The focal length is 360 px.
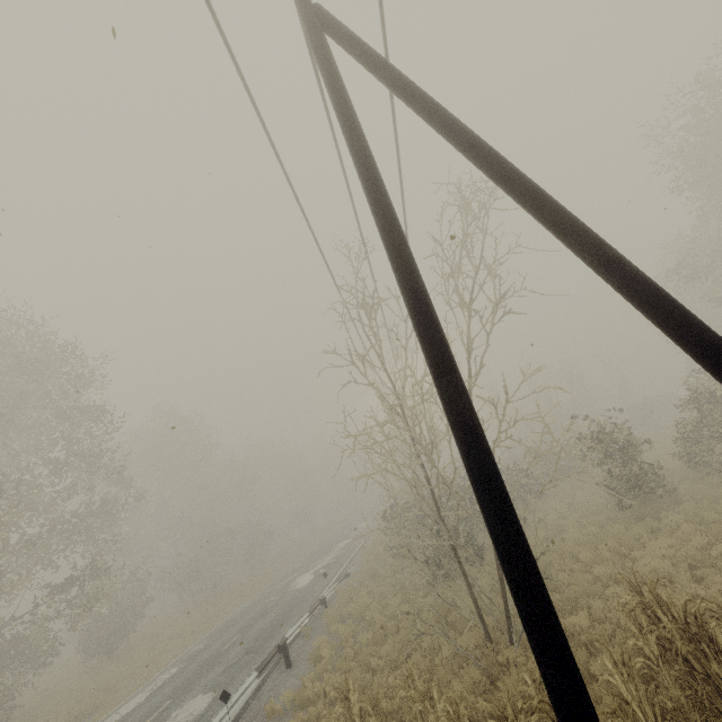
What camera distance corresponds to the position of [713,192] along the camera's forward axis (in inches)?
785

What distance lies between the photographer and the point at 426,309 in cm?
332

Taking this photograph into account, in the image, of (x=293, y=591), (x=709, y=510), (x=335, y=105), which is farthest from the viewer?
(x=293, y=591)

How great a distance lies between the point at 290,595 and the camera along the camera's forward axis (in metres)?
21.7

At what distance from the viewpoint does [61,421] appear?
17062 mm

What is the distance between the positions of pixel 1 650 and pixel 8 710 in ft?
11.2

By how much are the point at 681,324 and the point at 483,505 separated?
218cm

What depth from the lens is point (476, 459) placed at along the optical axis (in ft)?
9.57

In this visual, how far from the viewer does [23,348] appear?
17.4m

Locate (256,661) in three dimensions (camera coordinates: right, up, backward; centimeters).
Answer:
(-390, -1122, -1348)

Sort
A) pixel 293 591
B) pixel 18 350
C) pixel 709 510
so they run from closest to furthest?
pixel 709 510 < pixel 18 350 < pixel 293 591

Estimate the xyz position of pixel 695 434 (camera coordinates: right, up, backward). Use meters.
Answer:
(14.22, -3.14, -15.35)

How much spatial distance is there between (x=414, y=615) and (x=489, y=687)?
2.07m

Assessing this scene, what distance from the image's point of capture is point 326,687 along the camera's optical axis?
9578 millimetres

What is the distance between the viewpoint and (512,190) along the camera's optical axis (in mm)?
3559

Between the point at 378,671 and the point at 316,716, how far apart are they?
1845 millimetres

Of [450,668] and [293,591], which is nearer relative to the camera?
[450,668]

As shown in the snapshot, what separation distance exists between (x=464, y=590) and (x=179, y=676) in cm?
1225

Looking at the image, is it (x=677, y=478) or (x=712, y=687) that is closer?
(x=712, y=687)

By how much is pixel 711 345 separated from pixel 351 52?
494 centimetres

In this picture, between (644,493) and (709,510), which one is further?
(644,493)
